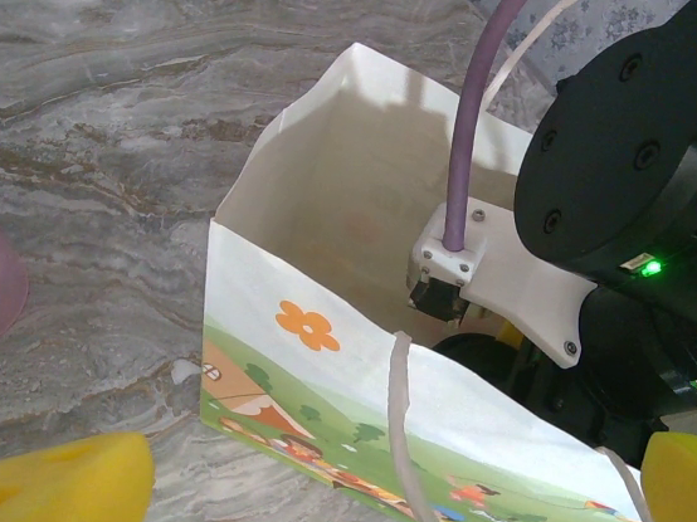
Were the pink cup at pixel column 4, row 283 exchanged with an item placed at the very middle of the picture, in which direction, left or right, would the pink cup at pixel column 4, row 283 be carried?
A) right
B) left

A

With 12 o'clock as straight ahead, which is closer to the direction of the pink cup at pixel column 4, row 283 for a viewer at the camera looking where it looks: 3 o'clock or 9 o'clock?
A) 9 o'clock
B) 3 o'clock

A

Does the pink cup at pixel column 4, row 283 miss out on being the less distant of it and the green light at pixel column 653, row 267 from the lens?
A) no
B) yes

B

